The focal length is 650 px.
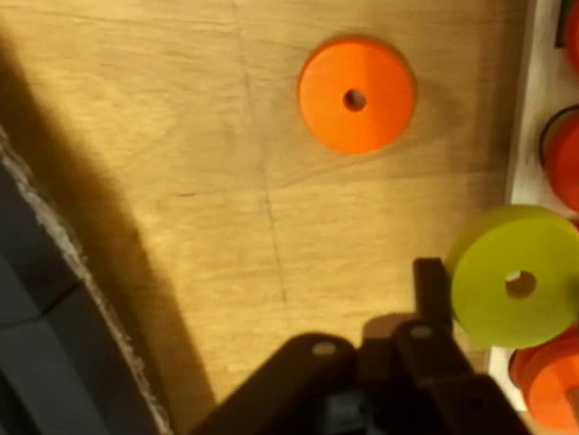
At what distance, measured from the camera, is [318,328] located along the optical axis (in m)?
0.26

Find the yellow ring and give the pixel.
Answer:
(490, 304)

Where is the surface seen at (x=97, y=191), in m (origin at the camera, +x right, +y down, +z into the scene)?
(-0.066, -0.009, 0.244)

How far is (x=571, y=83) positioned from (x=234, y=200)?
122 mm

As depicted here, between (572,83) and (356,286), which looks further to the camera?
(356,286)

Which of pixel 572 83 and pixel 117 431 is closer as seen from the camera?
pixel 572 83

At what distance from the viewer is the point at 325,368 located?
0.371 feet

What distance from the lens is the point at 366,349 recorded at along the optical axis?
12.8 centimetres

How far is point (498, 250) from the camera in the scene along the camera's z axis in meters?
0.15

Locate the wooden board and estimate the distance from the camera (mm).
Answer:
[530, 146], 199 mm

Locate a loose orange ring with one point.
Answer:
(356, 95)

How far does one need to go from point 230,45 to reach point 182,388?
0.14 m

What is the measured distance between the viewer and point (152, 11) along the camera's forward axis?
0.21 metres

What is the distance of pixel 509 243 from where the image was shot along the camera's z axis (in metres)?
0.15

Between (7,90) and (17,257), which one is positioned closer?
(17,257)

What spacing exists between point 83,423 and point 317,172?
113 mm

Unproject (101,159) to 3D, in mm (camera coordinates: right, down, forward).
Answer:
(-64, -20, 239)

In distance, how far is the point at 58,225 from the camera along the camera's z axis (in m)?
0.22

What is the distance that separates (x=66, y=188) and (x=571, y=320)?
177 millimetres

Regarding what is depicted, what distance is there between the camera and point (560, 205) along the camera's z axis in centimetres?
20.5
